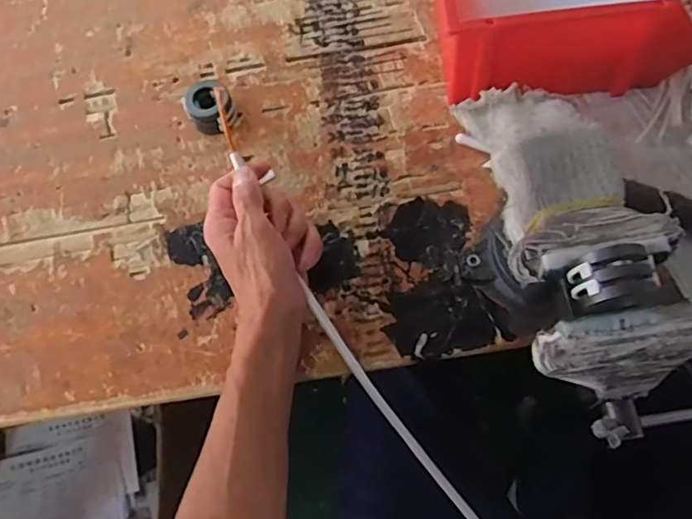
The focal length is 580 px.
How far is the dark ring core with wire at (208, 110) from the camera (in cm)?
57.8
